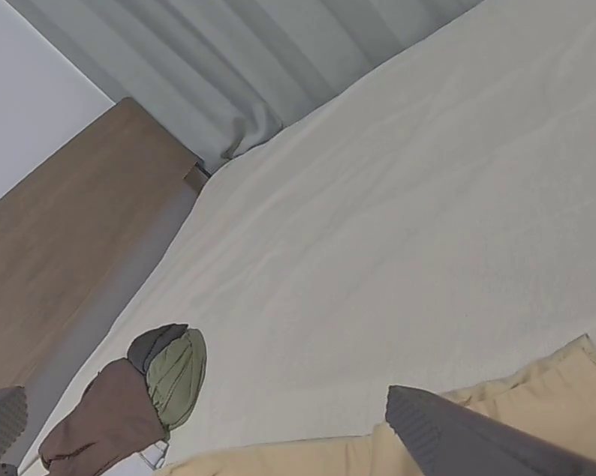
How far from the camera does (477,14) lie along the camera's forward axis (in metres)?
0.853

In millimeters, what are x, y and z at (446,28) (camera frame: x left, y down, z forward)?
(-414, -533, 943)

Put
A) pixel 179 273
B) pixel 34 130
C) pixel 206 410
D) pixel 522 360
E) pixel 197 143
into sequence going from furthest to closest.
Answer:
pixel 197 143, pixel 34 130, pixel 179 273, pixel 206 410, pixel 522 360

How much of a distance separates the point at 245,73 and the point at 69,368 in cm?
105.9

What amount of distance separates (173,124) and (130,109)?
190mm

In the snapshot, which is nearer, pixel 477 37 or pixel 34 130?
pixel 477 37

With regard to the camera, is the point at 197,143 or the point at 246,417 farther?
the point at 197,143

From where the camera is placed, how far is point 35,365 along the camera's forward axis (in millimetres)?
836

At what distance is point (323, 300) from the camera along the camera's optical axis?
1.694 ft

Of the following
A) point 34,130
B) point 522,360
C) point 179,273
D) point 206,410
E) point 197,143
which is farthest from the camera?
point 197,143

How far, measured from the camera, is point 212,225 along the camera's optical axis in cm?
105.2

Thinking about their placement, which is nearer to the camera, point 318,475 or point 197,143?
point 318,475

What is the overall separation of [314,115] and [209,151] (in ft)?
1.484

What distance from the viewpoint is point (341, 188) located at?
713 millimetres

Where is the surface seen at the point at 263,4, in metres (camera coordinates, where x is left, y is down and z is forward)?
(0.075, -0.684, 1.028)

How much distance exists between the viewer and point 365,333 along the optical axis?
424 millimetres

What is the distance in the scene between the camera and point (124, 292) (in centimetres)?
110.8

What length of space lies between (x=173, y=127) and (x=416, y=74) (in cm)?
90.5

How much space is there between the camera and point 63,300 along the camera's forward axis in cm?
95.0

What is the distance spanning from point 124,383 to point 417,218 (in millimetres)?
513

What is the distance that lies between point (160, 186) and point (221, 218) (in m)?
0.437

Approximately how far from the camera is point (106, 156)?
3.938ft

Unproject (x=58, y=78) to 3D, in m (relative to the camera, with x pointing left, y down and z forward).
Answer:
(0.890, -0.607, 1.214)
